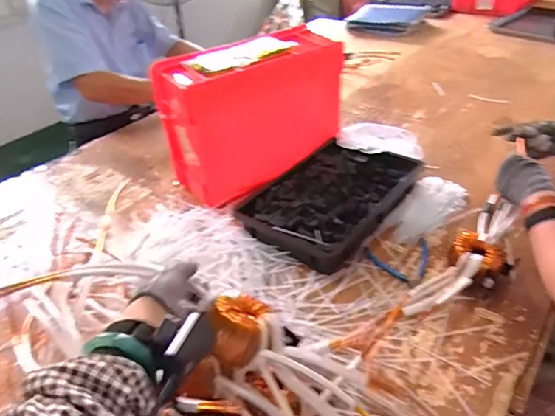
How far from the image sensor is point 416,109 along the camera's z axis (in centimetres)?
132.9

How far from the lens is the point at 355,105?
1.427 metres

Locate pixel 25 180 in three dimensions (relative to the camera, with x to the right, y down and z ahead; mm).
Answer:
(-650, -71, 1170)

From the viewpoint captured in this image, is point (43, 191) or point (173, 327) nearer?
point (173, 327)

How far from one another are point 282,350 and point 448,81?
1274 millimetres

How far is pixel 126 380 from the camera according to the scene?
1.133 ft

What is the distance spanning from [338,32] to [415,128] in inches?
39.44

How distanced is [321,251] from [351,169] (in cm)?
27.9

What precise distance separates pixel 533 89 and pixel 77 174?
4.577ft

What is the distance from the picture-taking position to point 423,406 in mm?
591

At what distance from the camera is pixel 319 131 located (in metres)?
1.040

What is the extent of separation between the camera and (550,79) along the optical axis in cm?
140.7

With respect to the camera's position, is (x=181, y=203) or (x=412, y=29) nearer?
(x=181, y=203)

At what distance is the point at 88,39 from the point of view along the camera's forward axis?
1.367m

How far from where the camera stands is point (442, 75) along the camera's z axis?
1.510 metres

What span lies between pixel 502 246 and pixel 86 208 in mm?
931

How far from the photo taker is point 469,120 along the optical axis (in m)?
1.264

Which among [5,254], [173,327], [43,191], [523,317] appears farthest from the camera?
[43,191]

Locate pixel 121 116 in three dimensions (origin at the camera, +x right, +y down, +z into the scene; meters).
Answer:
(-0.516, -0.302, 1.488)

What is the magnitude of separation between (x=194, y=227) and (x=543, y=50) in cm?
148.1

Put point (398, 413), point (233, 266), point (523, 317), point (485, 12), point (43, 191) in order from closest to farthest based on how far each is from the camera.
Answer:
point (398, 413) < point (523, 317) < point (233, 266) < point (43, 191) < point (485, 12)

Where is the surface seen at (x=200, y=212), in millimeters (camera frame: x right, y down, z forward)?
(-167, 9, 968)
